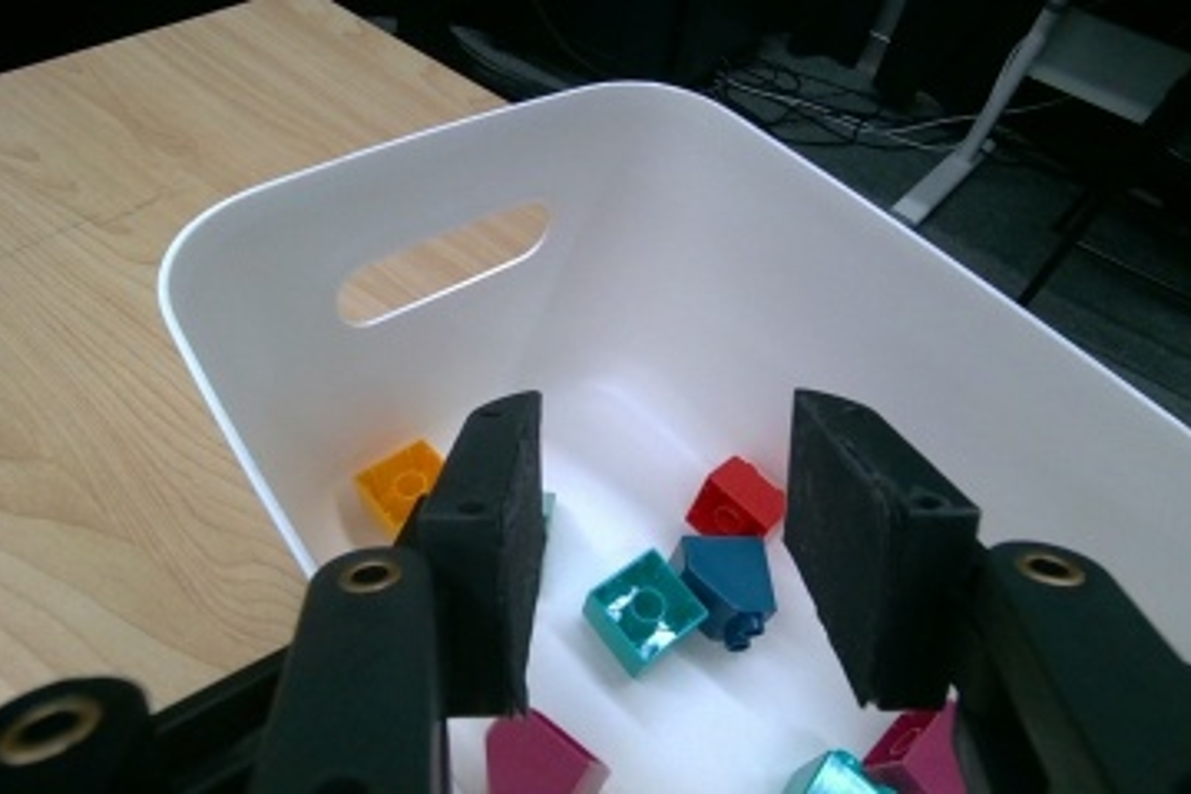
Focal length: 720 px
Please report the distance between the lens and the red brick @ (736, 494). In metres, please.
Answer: Roughly 0.274 metres from the viewpoint.
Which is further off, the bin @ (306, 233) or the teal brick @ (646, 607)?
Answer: The more distant is the teal brick.
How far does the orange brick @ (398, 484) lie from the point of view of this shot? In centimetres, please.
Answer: That's 26.9 centimetres.
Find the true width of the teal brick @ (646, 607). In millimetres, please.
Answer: The teal brick @ (646, 607): about 35 millimetres.
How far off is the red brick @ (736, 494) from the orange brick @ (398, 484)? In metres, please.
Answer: 0.128 metres or so.
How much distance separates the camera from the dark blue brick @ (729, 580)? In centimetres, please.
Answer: It's 25.3 centimetres away.
